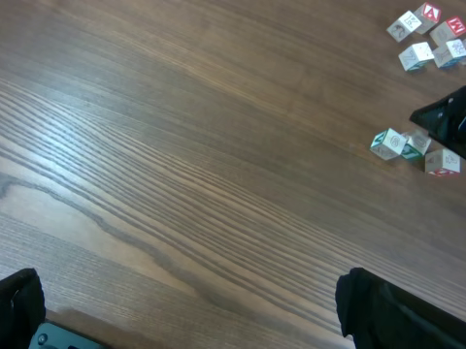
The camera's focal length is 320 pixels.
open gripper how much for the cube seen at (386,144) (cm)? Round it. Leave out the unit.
4
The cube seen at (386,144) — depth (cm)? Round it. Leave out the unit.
44
